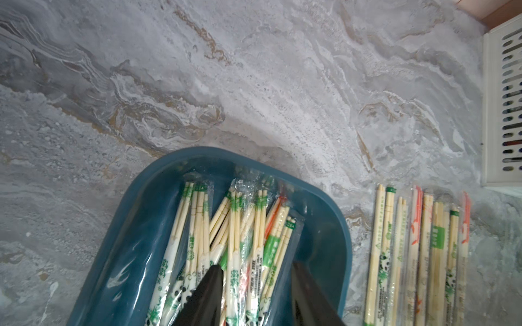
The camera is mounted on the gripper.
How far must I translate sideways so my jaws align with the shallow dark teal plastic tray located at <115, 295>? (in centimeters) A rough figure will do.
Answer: left by 11
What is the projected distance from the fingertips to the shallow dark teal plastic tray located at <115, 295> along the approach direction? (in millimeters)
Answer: 20
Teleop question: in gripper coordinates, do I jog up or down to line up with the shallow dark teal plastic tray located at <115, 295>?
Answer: down
